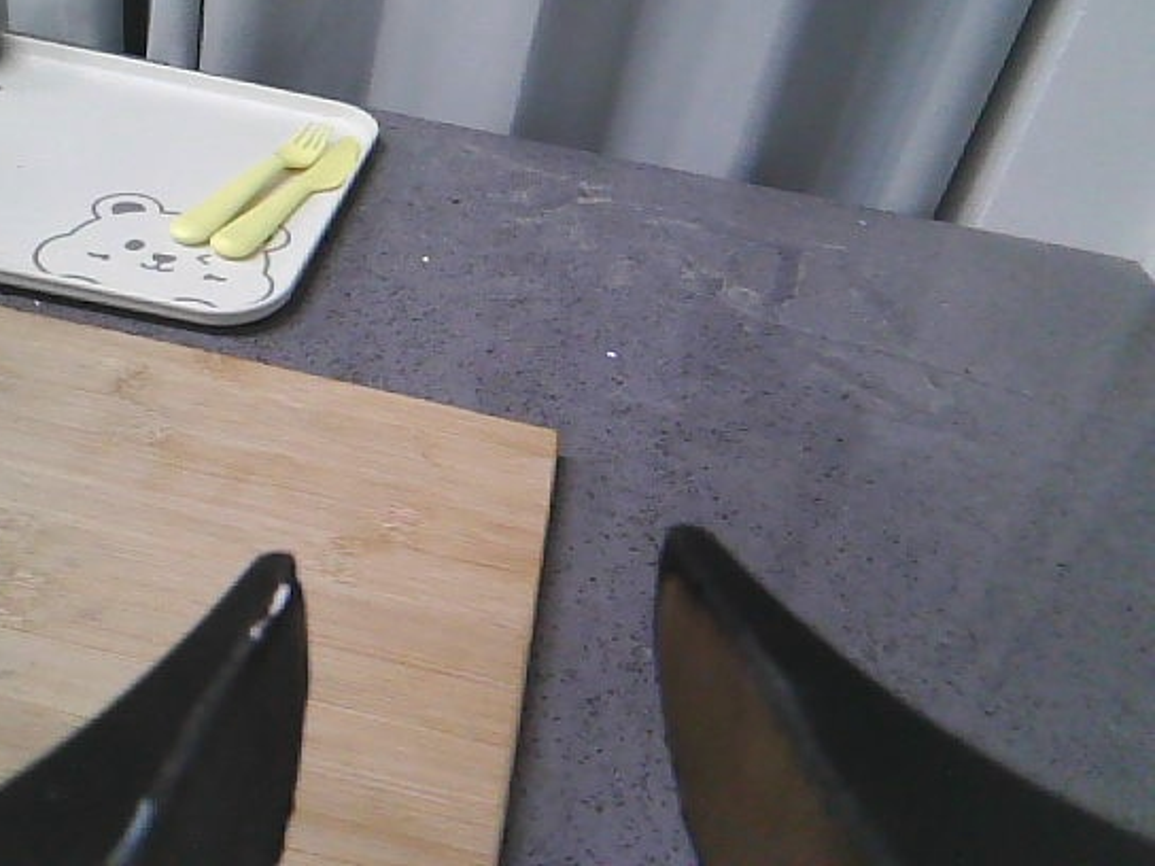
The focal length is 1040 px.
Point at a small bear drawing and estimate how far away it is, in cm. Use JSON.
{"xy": [124, 249], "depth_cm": 52.3}
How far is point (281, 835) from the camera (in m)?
0.090
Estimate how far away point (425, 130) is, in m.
0.715
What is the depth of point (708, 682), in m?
0.085
